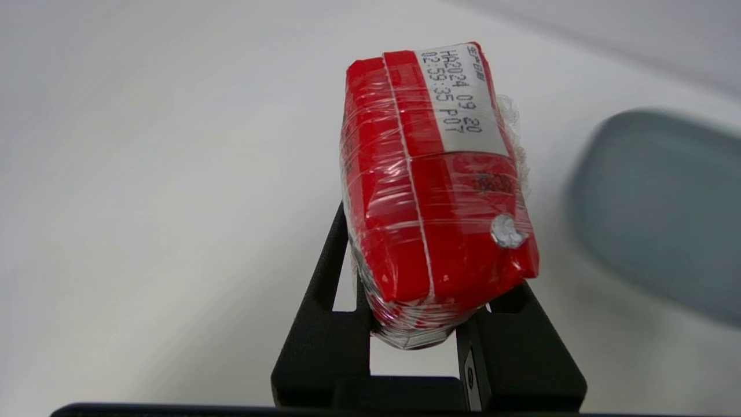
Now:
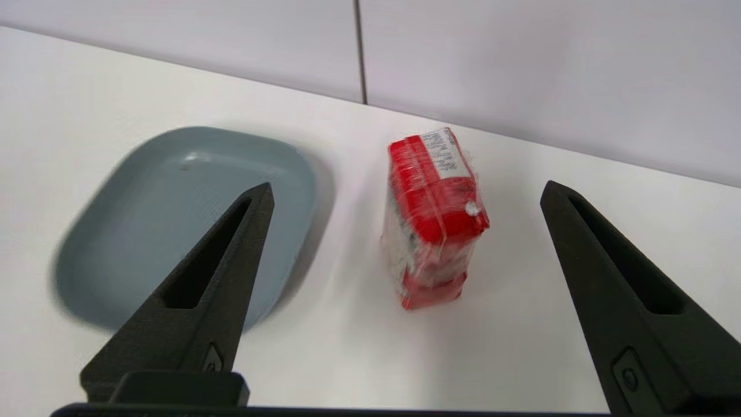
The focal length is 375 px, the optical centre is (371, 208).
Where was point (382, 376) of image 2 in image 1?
out of view
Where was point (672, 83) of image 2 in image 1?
out of view
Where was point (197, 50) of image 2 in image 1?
[578, 27]
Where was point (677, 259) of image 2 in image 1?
out of view
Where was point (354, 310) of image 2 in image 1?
out of view
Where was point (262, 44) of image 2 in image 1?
[681, 31]
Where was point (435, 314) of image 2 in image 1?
out of view
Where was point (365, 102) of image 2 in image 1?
out of view
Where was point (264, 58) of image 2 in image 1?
[667, 46]
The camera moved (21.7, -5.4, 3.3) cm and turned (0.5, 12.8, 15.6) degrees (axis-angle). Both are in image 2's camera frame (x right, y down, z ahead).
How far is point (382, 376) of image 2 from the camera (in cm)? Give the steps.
Match in image 1: out of view, so can't triangulate
Estimated depth ≈ 19.5 cm
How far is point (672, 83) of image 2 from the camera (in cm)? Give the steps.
Match in image 1: out of view, so can't triangulate
Estimated depth ≈ 22.3 cm
